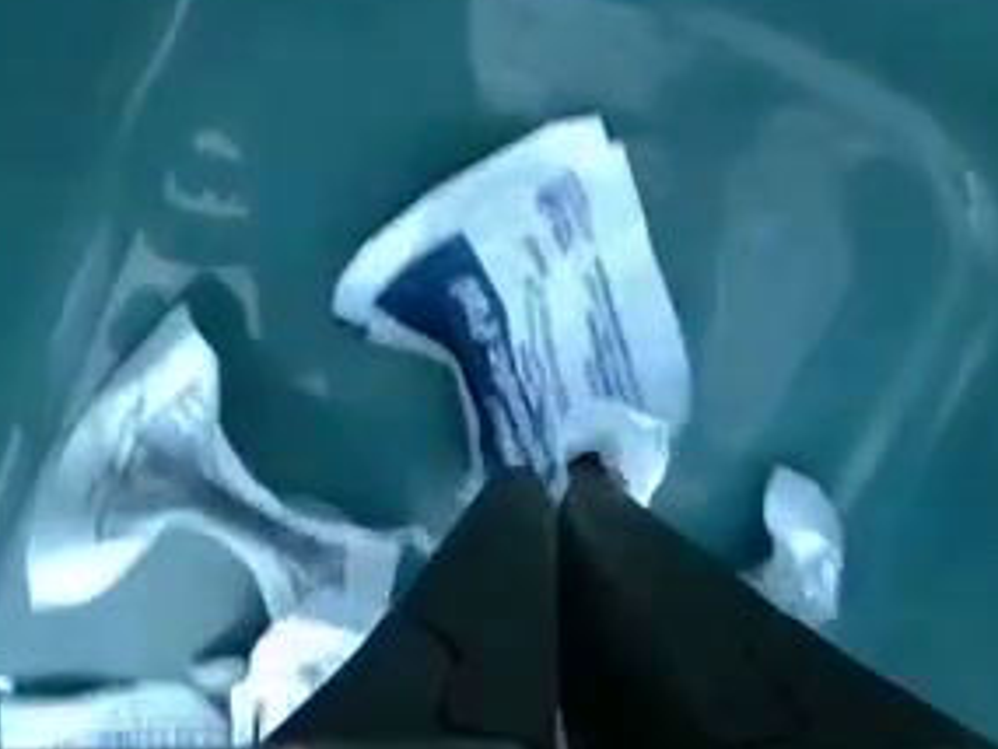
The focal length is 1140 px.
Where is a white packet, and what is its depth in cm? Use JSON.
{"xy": [502, 281], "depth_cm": 14.0}
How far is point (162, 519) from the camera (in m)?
0.14
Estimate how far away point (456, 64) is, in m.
0.14
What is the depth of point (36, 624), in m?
0.15
